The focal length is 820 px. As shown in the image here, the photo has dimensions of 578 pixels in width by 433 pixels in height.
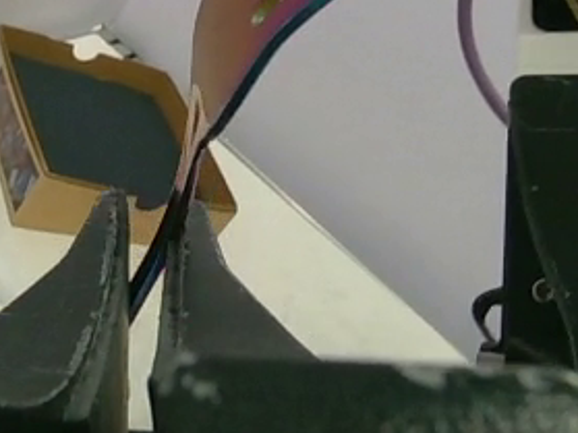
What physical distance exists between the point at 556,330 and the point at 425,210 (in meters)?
0.779

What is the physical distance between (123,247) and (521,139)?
0.468 ft

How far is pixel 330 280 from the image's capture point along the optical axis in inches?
36.00

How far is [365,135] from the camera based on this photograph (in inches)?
39.36

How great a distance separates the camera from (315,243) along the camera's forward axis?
95.2 centimetres

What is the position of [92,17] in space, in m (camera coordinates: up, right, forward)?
(0.249, -0.247, 0.987)

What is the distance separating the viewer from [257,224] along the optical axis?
90.2 centimetres

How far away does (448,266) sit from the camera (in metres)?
1.021

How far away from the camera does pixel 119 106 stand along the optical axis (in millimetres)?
827

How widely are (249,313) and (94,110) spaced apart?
730 millimetres

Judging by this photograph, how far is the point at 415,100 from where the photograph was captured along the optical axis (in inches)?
38.04

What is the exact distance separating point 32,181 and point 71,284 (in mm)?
568

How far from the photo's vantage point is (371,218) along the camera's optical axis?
1.032 metres

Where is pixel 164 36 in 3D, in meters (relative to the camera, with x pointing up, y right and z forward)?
(0.237, -0.163, 1.045)

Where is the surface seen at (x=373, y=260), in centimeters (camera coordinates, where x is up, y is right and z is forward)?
(-5.1, 10.3, 104.9)

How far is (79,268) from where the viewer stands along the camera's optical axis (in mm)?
105
